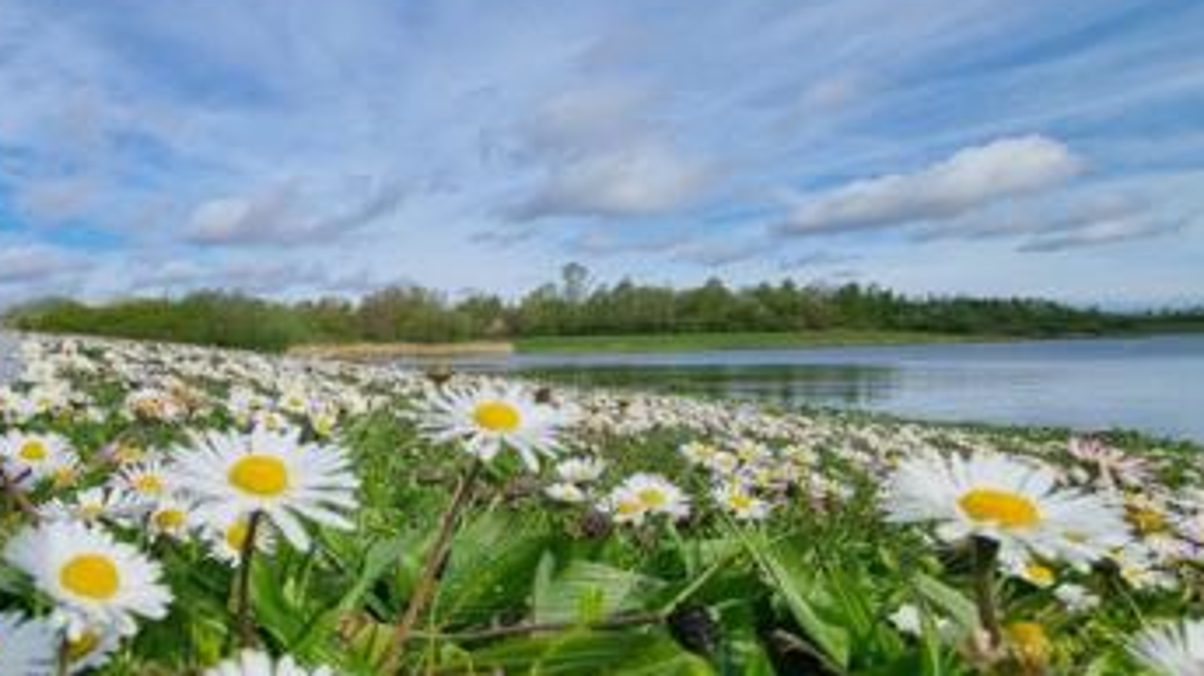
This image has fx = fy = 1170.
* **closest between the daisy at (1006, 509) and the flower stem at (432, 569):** The daisy.
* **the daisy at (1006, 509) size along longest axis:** 2.5 cm.
